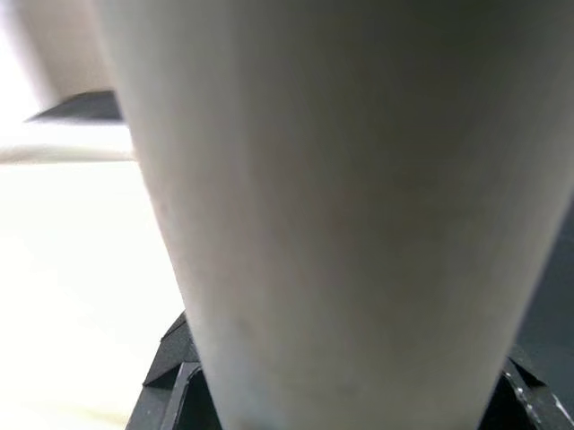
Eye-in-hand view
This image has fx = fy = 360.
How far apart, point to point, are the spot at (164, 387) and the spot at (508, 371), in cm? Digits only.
6.1
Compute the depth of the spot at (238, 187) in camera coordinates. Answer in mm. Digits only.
46
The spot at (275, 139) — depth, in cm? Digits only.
4.3
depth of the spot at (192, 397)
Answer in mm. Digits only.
63
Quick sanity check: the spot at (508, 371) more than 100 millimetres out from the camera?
no
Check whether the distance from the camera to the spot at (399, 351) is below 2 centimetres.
no
